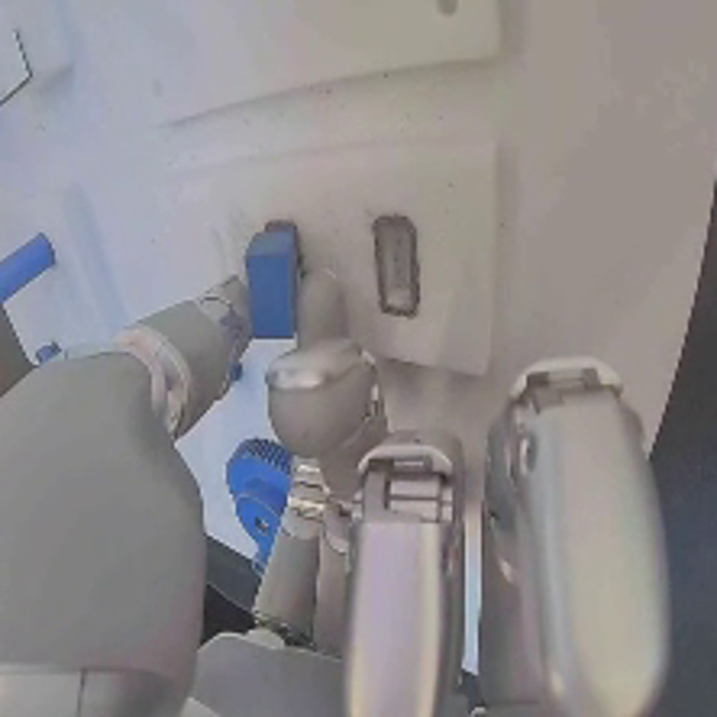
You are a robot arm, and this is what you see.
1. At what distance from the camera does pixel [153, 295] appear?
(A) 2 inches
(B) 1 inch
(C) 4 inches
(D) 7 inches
D
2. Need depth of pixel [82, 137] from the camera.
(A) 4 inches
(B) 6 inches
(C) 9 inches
B
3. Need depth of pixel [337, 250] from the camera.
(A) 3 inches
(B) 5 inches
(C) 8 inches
B
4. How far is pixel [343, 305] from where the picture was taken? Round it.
5 inches.
